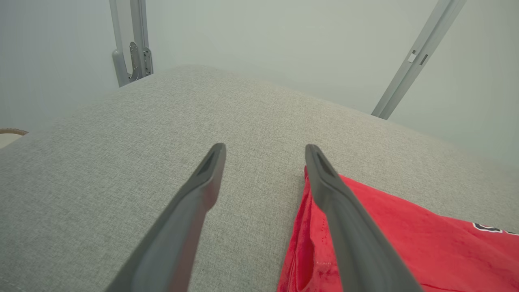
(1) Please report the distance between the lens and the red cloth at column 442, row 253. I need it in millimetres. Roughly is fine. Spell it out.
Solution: one hundred ninety-one millimetres
